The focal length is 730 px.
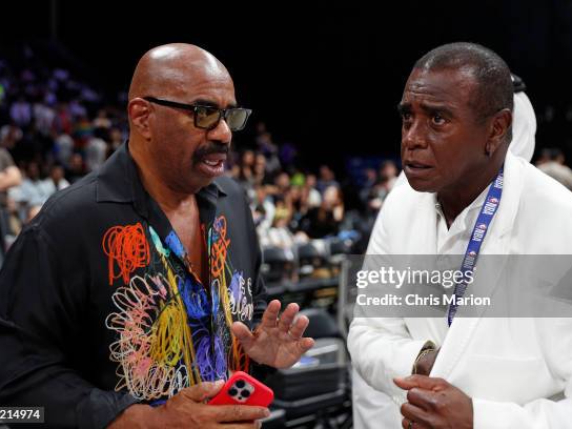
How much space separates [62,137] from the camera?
12.8 metres

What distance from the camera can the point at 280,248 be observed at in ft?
25.0

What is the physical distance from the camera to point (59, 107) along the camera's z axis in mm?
14625

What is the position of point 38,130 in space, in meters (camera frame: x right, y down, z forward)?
(-4.56, -1.54, 13.50)

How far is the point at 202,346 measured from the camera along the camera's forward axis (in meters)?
1.91

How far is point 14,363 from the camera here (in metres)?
1.66

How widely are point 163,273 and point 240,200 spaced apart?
0.51 meters

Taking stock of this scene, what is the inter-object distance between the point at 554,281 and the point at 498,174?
319mm

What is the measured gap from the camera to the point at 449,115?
1686 millimetres

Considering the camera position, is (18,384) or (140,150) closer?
(18,384)

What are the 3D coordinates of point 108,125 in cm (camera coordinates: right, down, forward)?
(-340, -171, 1407)

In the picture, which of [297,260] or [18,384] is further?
[297,260]

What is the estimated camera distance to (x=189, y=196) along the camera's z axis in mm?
2086

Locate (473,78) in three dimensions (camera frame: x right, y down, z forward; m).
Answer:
(0.43, -0.31, 1.68)

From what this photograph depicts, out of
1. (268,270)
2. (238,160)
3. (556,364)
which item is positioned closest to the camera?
(556,364)

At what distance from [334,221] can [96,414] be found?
8.27 m

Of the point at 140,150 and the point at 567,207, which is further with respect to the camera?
the point at 140,150

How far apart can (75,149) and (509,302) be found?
12173 mm

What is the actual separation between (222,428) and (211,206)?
0.69 m

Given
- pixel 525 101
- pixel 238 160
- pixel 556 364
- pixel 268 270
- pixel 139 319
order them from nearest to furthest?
pixel 556 364
pixel 139 319
pixel 525 101
pixel 268 270
pixel 238 160

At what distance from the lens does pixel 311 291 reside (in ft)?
24.5

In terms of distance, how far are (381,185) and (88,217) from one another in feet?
31.7

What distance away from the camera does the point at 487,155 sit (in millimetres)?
1737
